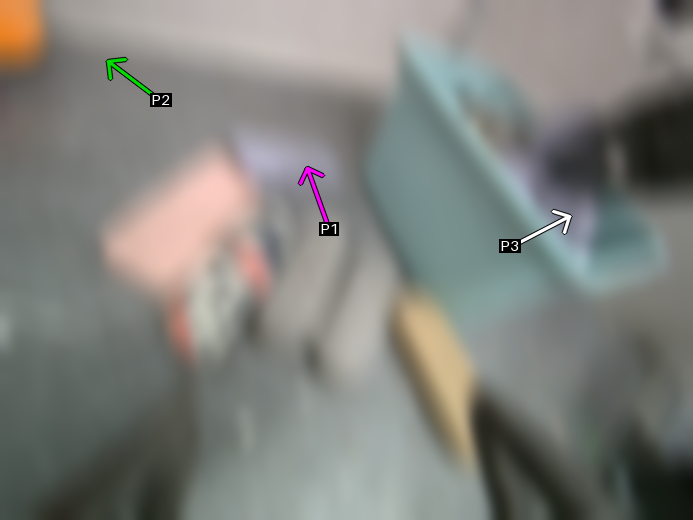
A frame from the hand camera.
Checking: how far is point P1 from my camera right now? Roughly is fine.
0.35m
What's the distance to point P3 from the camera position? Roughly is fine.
0.27m
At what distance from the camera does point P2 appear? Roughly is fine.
0.37m
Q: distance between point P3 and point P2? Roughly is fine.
0.57m
